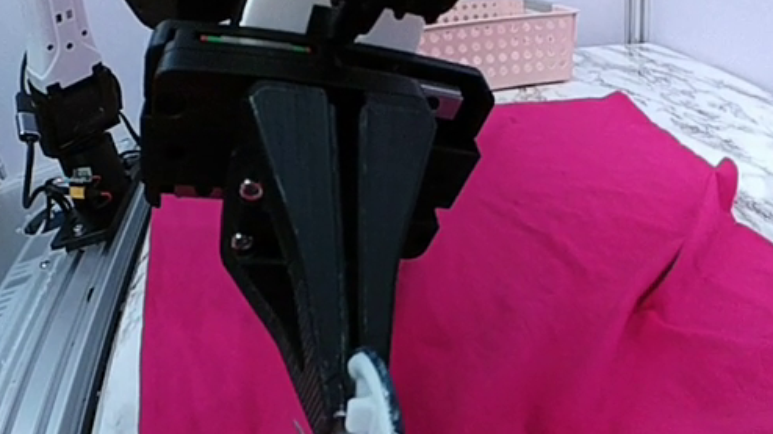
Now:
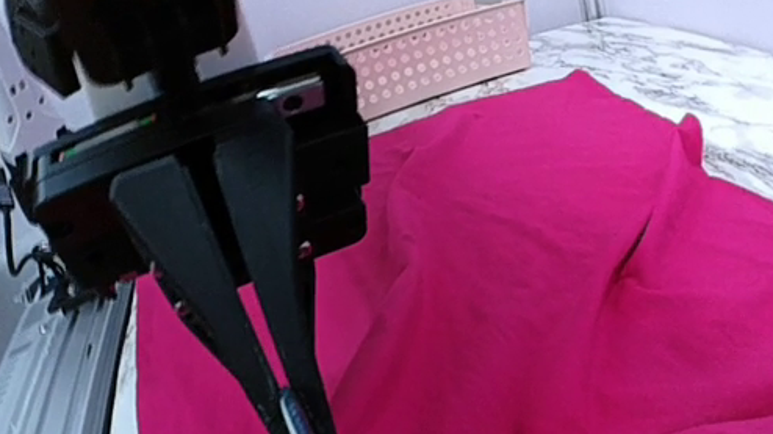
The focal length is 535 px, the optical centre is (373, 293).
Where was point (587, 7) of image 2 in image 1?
[631, 29]
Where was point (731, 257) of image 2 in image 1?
[750, 307]
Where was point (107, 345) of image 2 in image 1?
[109, 292]
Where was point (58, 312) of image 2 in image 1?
[62, 250]
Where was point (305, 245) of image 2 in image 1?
moved
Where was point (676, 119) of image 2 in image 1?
[713, 162]
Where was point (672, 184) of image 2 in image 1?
[703, 224]
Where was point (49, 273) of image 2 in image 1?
[56, 207]
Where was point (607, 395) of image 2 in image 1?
[620, 422]
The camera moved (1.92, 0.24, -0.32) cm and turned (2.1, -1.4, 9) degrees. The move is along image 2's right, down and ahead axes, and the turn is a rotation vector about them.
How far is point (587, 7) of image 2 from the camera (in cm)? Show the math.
Match in image 1: (631, 29)
Lens distortion: too large to triangulate
Estimated depth ≈ 73.0 cm
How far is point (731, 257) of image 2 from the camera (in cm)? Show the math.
Match in image 1: (750, 307)
Lens distortion: too large to triangulate
Estimated depth ≈ 23.1 cm
